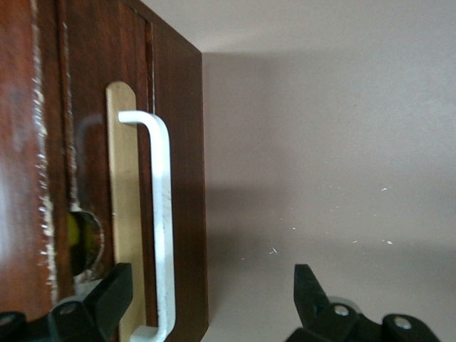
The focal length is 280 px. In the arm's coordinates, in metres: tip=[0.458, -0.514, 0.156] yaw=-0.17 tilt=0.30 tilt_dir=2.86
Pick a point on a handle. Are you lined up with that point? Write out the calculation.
Handle: at (165, 309)
Where the gripper would land: (264, 218)
Offset right in the image ≈ -0.038 m
Offset up in the image ≈ -0.030 m
Image right, in the arm's axes = (cos(yaw), sin(yaw)) = (cos(-0.17), sin(-0.17)) = (0.986, -0.169)
Image up, in the arm's axes = (-sin(yaw), cos(yaw)) = (0.169, 0.986)
Move = offset right * image right + offset up * image up = -0.038 * (0.986, -0.169) + (-0.030) * (0.169, 0.986) = (-0.043, -0.023) m
Target = tip + move = (0.458, -0.514) + (-0.043, -0.023) = (0.415, -0.537) m
Length of the move = sqrt((-0.043)^2 + (-0.023)^2) = 0.049 m
Lined up (within 0.02 m)? 0.049 >= 0.02, so no
